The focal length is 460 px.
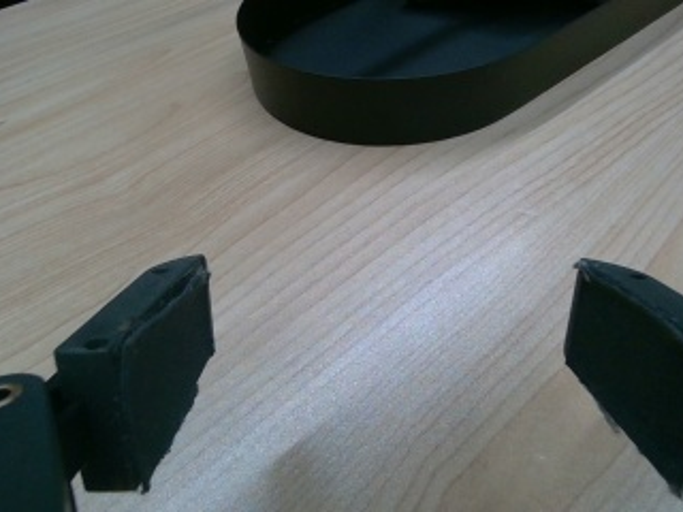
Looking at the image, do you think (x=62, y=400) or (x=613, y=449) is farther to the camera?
(x=613, y=449)

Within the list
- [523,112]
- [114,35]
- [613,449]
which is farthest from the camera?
[114,35]

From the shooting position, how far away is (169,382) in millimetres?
75

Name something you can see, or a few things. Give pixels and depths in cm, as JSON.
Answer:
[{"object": "tray wall", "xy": [404, 105], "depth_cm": 18.1}]

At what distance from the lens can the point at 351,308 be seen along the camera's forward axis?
143 mm

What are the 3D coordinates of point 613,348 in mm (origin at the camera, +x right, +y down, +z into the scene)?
(47, 16, 79)

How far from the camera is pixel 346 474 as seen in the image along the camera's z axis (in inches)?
4.40

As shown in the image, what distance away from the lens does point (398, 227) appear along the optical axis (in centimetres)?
16.4

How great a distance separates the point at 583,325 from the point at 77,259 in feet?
0.534

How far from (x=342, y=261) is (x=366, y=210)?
0.025 meters

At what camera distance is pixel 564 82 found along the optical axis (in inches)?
8.44

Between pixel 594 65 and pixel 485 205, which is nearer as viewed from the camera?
pixel 485 205

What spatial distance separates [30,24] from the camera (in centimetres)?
31.7

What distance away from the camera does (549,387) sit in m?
0.122

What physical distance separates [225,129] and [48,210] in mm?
81

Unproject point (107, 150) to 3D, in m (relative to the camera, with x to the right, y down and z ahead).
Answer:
(-0.107, -0.048, 0.210)

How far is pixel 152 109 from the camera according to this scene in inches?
9.03

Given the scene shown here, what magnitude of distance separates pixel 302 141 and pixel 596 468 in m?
0.157
